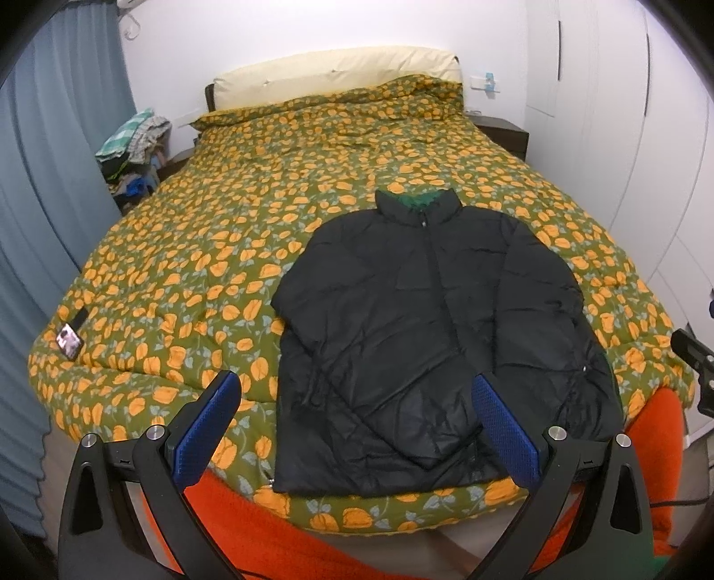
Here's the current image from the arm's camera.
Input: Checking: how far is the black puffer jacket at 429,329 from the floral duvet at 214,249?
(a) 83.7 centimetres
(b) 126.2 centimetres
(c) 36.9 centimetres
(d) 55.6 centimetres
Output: d
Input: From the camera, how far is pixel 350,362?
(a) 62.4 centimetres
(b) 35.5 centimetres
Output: b
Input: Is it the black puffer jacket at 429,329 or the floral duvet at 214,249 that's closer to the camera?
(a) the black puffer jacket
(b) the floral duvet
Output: a
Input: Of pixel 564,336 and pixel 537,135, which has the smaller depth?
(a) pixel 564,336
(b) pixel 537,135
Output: a
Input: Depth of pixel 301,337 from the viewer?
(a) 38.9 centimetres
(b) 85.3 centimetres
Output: a
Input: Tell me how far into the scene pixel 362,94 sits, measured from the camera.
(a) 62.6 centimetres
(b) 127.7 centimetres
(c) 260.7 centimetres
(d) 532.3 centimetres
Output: b
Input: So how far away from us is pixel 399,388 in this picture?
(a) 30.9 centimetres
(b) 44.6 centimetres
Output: a
